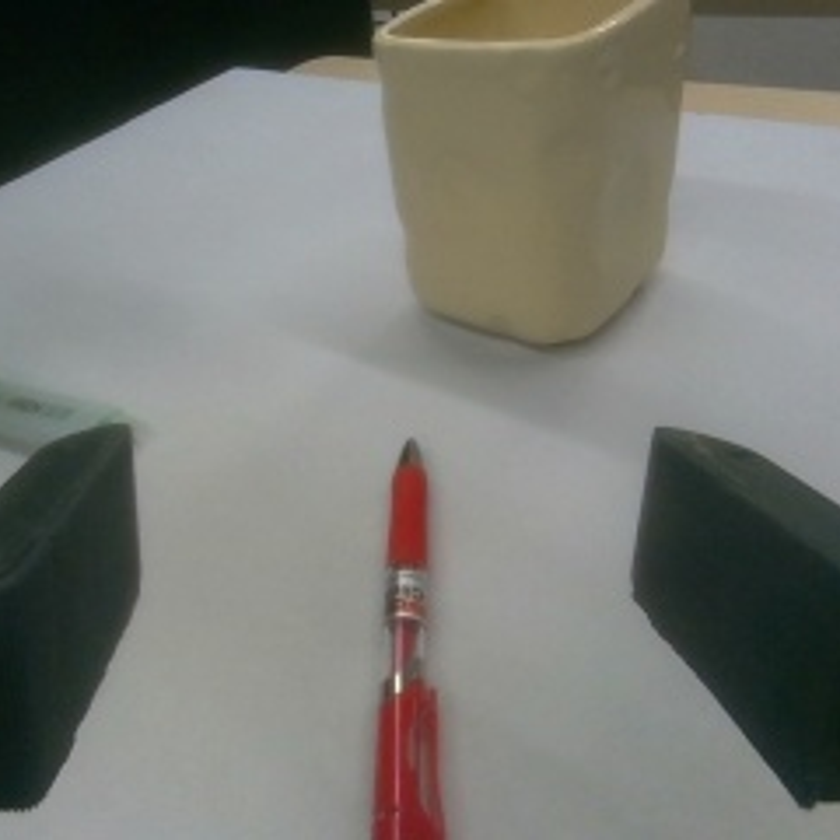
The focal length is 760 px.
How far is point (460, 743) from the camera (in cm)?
18.5
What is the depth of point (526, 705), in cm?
18.9
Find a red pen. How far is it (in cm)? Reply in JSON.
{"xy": [407, 645], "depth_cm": 19.7}
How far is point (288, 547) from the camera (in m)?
0.24
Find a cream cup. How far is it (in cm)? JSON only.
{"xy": [540, 159], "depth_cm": 23.5}
